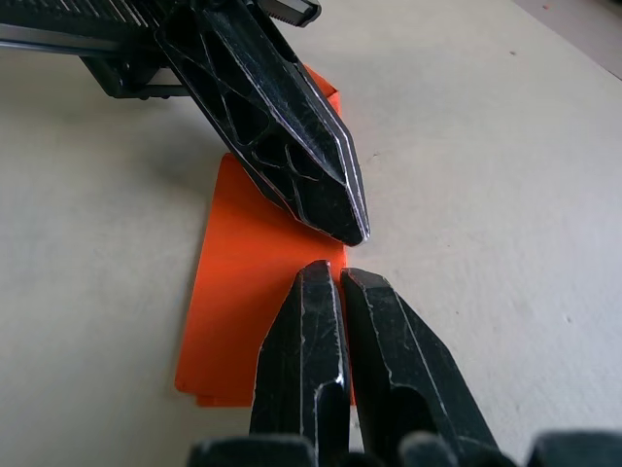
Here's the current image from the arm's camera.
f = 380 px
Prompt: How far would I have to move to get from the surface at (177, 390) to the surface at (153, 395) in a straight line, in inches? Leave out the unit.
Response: 0.2

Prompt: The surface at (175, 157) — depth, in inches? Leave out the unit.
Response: 5.2

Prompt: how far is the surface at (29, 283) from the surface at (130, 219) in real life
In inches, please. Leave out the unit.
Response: 1.2

